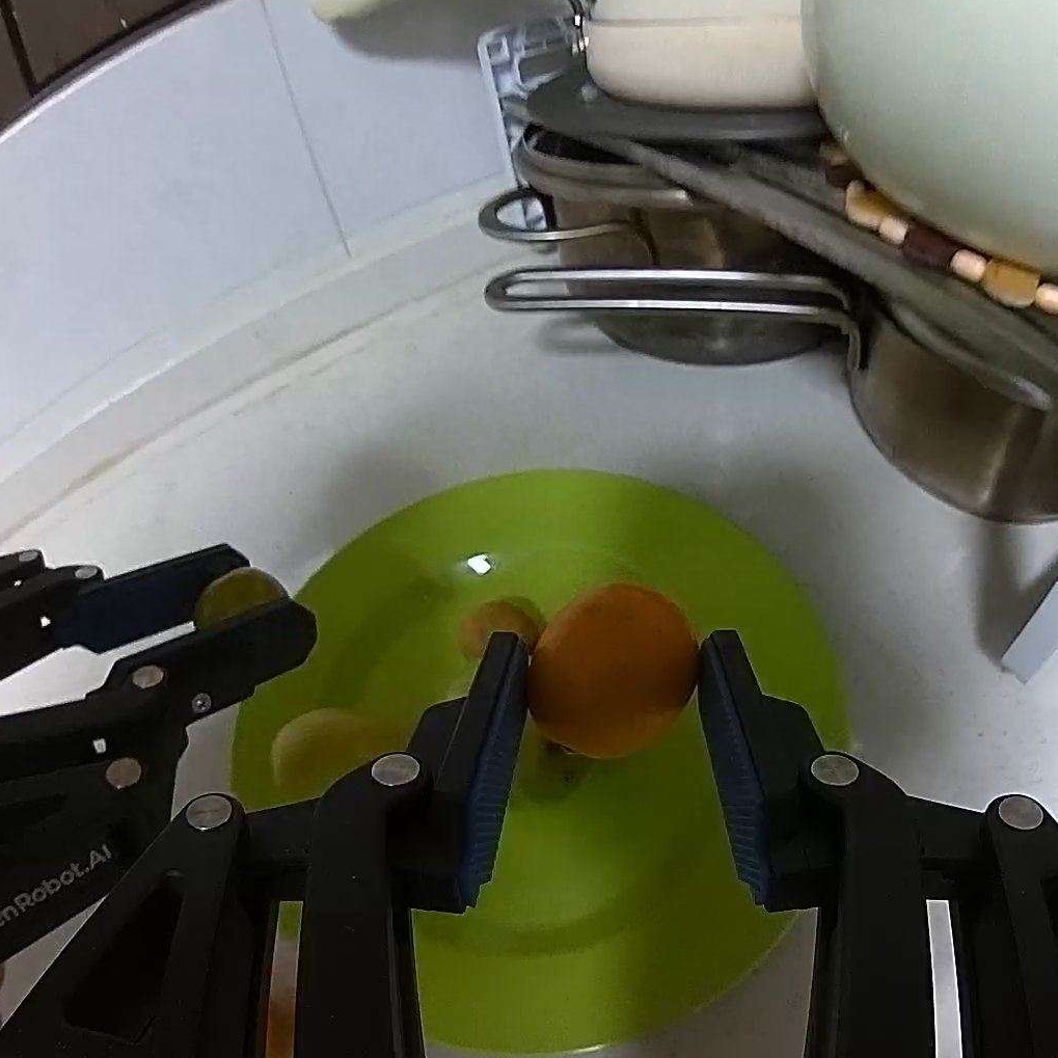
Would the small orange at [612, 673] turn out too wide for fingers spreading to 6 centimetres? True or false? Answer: False.
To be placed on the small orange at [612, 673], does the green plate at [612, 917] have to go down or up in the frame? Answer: Up.
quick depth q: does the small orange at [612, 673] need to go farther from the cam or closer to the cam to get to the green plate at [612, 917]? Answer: Farther.
